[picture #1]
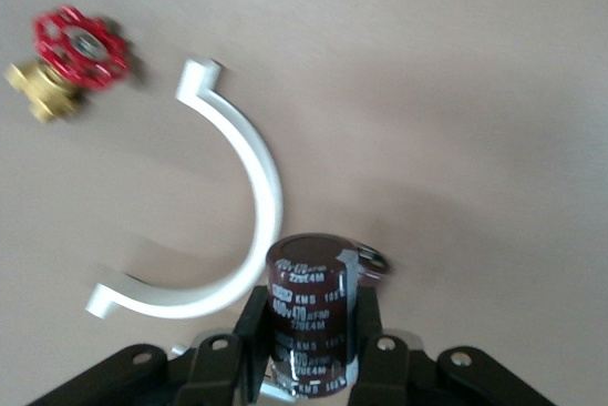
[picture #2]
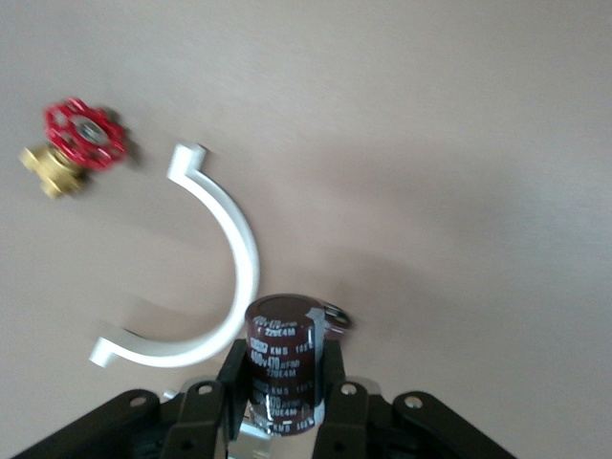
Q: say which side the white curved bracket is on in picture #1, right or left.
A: Left.
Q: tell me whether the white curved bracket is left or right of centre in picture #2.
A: Left.
